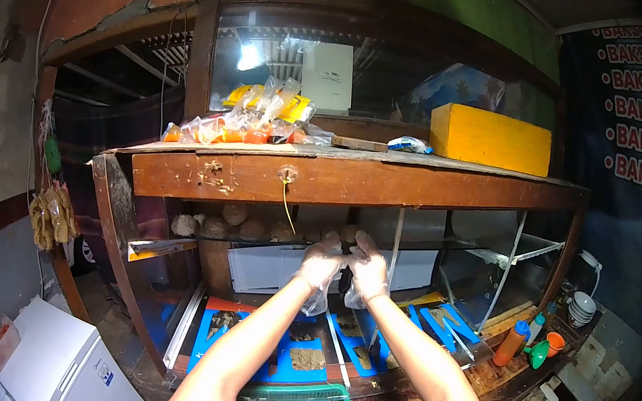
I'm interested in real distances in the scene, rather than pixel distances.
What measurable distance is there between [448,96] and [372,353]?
2546mm

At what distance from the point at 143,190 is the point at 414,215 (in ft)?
2.619

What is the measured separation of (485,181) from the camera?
39.3 centimetres

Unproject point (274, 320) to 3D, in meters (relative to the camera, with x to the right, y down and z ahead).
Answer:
(-0.071, 0.187, 0.349)

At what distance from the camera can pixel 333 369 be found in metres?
0.503

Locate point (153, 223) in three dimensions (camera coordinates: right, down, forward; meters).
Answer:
(-0.587, 0.085, 0.725)

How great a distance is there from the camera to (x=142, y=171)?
0.301m

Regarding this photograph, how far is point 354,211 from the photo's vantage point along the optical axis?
2.472 ft

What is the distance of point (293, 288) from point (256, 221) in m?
0.248

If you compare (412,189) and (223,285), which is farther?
(223,285)

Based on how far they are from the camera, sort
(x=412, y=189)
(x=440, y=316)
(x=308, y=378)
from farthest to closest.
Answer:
(x=440, y=316) → (x=308, y=378) → (x=412, y=189)

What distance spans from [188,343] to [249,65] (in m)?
1.972

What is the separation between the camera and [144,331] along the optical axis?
349 mm

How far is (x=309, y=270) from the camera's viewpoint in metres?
0.439

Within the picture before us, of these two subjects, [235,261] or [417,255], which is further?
[417,255]

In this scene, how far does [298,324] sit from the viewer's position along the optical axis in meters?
0.661

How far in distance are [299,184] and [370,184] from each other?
10.2 cm

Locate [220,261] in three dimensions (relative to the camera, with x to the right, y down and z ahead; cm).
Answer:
(-32.3, 19.8, 73.7)

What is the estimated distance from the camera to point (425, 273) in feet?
2.827

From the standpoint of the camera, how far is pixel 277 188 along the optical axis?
13.50 inches

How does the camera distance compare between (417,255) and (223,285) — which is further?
(417,255)

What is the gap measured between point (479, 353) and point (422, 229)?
1.573ft

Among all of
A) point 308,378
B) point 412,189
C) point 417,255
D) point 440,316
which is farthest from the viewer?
point 417,255
